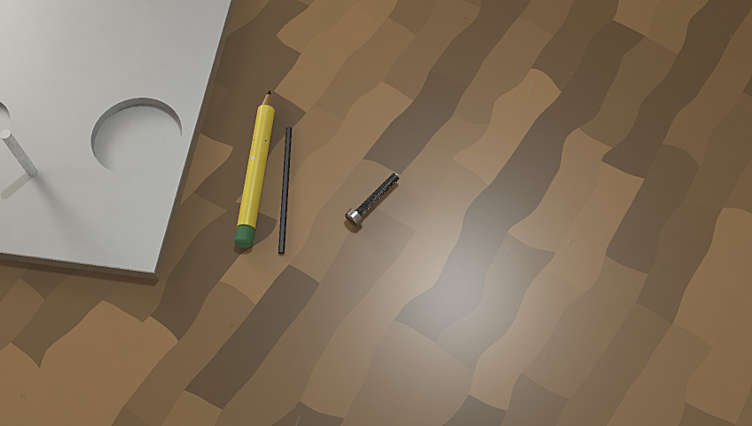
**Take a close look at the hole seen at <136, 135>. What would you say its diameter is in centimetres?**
5.0

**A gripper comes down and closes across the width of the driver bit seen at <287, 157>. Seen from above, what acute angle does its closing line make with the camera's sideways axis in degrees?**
2

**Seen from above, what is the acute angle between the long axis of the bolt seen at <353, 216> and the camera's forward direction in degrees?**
44

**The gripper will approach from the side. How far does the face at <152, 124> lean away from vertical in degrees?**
90

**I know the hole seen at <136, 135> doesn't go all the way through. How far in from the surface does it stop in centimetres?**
0.6

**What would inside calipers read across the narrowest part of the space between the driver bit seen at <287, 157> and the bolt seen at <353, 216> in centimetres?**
3.1

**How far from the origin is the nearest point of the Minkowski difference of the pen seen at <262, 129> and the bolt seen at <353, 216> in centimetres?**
4.6

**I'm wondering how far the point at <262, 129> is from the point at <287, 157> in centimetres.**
2.1

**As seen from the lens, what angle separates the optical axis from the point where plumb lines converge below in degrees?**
27

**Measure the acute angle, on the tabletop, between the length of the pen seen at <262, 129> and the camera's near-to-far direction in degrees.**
7

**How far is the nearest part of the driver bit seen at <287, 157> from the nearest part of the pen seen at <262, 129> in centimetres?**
0.8

